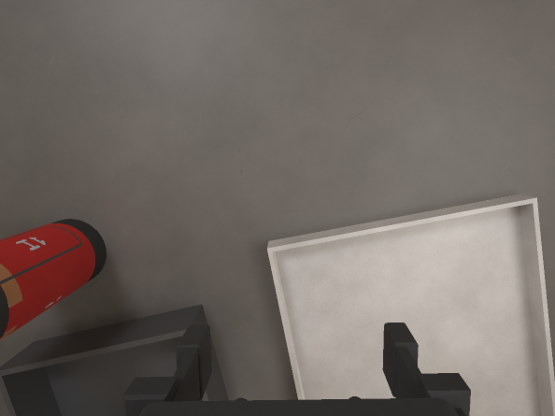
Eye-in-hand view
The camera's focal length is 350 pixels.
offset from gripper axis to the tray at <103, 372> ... 15.0 cm to the left, then 8.3 cm down.
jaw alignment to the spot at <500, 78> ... 14.5 cm to the right, then 13.8 cm up.
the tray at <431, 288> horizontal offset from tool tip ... 10.2 cm to the right.
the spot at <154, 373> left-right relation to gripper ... Left.
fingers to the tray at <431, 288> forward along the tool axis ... 10.6 cm.
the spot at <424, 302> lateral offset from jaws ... 9.8 cm to the right.
